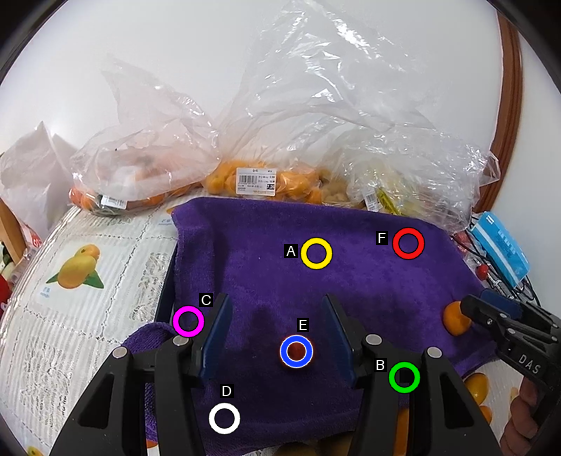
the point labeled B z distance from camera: 5.7 cm
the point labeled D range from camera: 9.5 cm
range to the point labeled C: 13.3 cm
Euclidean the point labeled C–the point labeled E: 7.5 cm
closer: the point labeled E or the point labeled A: The point labeled E
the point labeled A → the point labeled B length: 17.1 cm
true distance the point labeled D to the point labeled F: 29.0 cm
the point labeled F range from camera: 25.9 cm
